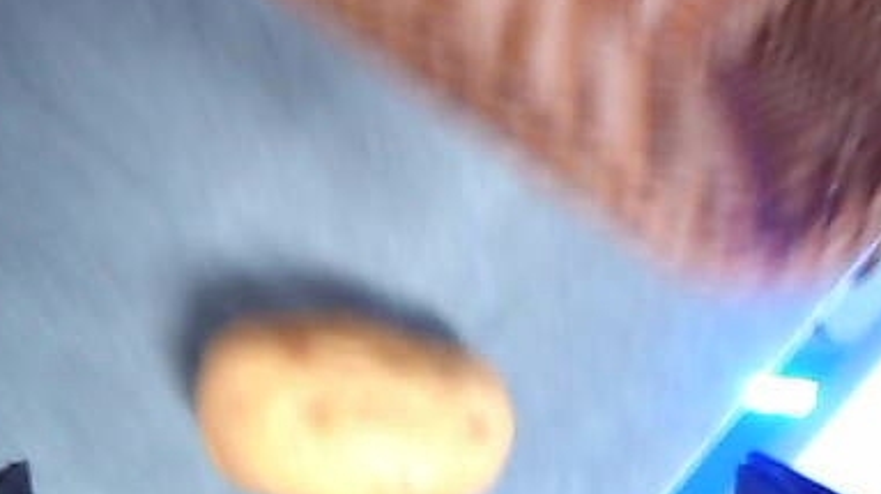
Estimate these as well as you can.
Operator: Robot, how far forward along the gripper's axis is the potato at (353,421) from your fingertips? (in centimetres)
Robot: 14.2 centimetres
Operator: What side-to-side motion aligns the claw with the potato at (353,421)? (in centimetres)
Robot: left 0.9 centimetres
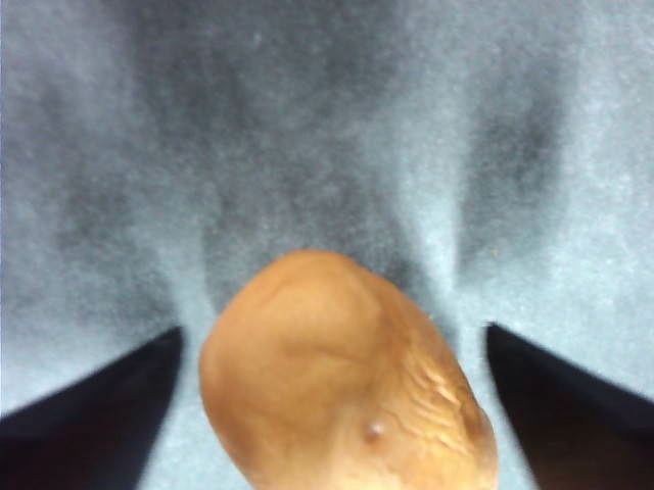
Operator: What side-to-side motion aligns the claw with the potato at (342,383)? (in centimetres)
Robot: right 0.2 centimetres
